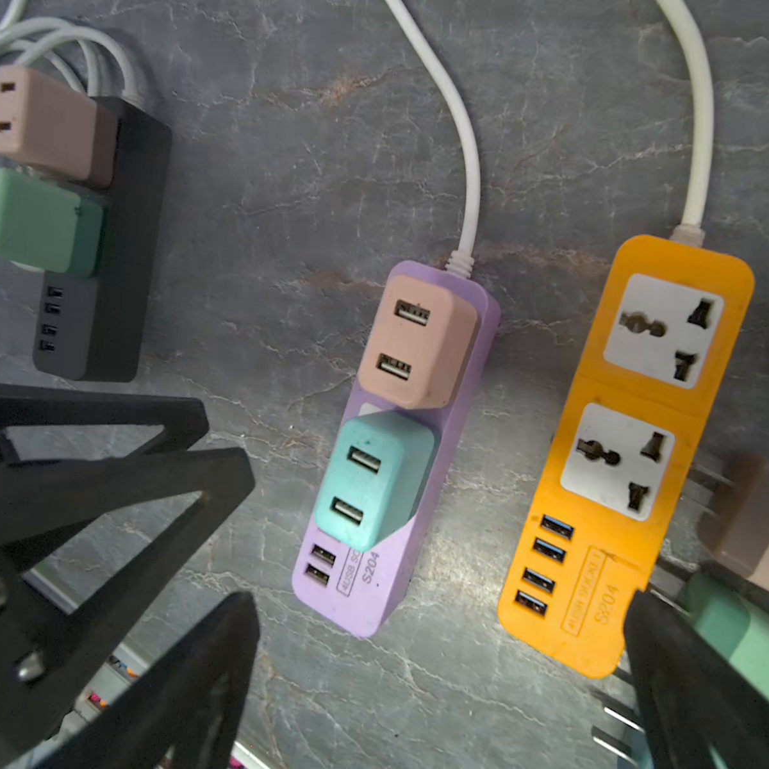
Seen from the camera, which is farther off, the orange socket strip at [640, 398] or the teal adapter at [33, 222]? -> Of the pair the orange socket strip at [640, 398] and the teal adapter at [33, 222], the one farther out is the teal adapter.
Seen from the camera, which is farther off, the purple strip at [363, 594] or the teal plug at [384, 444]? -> Of the pair the purple strip at [363, 594] and the teal plug at [384, 444], the one farther out is the purple strip.
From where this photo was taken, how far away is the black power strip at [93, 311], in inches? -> The distance from the camera to the black power strip at [93, 311] is 10.0 in.
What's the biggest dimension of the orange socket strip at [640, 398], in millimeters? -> At full length, the orange socket strip at [640, 398] measures close to 157 mm.
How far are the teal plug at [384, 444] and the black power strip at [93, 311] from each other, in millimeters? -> Measured in 3D, the distance from the teal plug at [384, 444] to the black power strip at [93, 311] is 220 mm.
